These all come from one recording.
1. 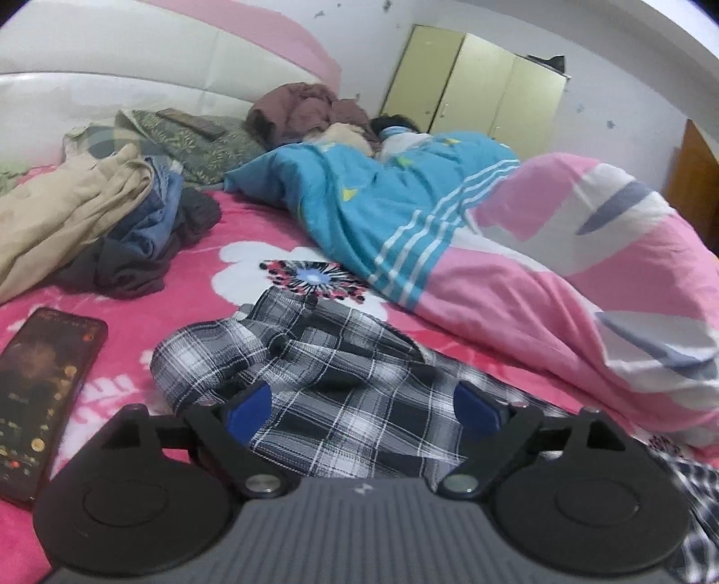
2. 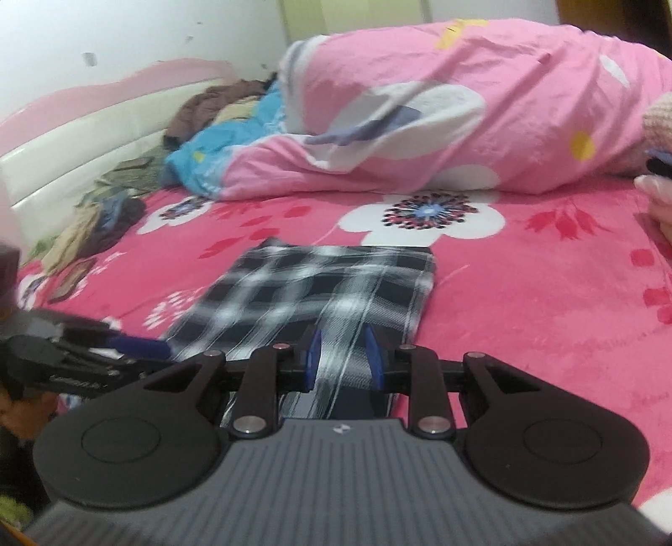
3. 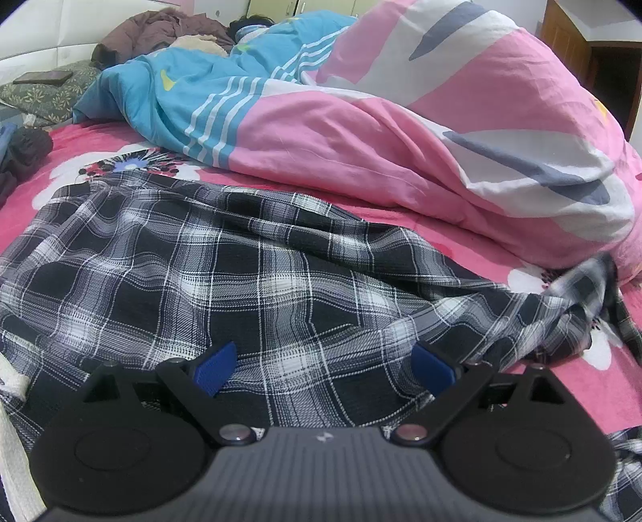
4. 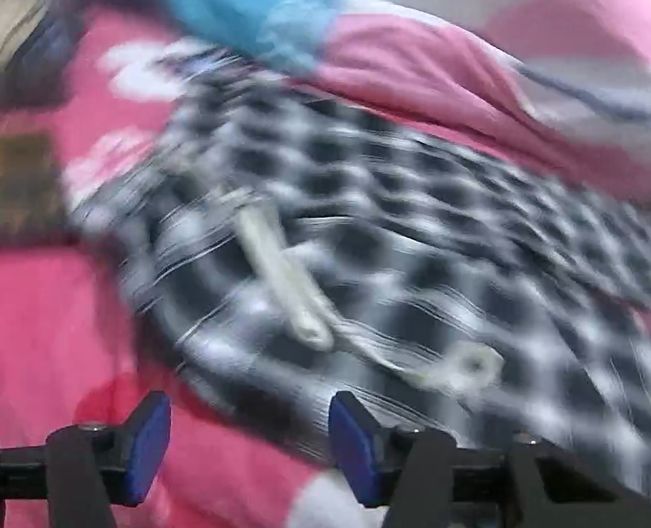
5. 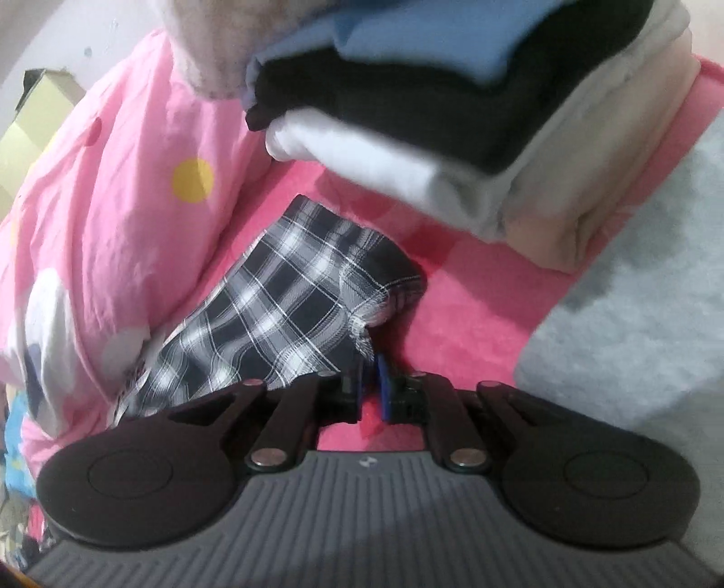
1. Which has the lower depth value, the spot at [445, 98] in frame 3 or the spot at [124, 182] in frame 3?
spot at [124, 182] in frame 3
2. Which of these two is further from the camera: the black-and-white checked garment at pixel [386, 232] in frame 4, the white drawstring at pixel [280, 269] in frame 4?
black-and-white checked garment
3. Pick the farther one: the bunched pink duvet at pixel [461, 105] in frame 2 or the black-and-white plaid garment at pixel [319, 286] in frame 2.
bunched pink duvet
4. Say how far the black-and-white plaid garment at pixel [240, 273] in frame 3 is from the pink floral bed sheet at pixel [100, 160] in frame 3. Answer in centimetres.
31.5
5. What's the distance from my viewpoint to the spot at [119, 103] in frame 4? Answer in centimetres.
48.1
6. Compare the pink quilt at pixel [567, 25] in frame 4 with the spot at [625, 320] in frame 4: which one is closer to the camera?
spot at [625, 320] in frame 4
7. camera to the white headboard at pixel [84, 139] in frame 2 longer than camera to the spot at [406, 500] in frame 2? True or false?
True.
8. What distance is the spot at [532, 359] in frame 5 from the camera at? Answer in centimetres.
10.2
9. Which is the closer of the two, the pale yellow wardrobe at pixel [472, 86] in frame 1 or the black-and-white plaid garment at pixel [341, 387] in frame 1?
black-and-white plaid garment
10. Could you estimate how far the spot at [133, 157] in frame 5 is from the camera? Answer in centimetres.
32.5
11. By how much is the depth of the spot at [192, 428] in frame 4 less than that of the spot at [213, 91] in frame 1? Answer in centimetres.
48.2
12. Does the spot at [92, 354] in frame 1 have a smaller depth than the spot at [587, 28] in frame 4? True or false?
True.
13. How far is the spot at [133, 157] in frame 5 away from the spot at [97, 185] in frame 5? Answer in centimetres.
6.0
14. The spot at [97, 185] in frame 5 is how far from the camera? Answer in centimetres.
31.0
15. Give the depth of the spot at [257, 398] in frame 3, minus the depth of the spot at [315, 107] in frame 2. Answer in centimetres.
-43.4
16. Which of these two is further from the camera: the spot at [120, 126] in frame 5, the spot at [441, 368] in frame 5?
spot at [120, 126] in frame 5
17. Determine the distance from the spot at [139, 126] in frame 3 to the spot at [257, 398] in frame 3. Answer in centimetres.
43.5
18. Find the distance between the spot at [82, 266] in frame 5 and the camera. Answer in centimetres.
29.5
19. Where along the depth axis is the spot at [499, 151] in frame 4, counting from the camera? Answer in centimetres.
65.0
